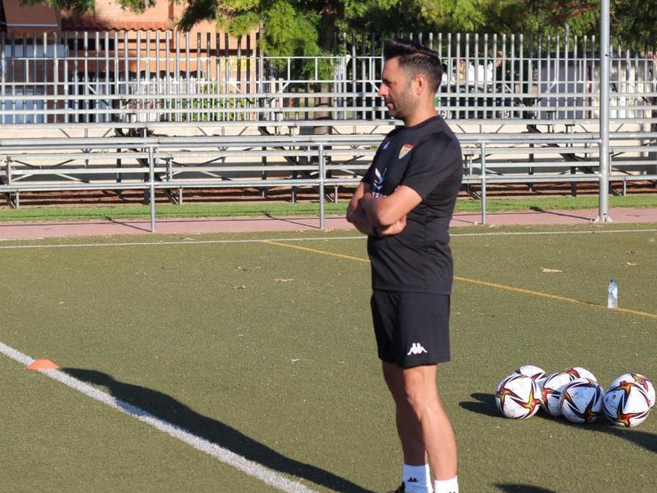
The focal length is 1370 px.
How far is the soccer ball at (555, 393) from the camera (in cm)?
704.7
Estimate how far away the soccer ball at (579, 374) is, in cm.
710.9
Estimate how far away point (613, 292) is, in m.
10.92
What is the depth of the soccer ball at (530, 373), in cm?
720.3
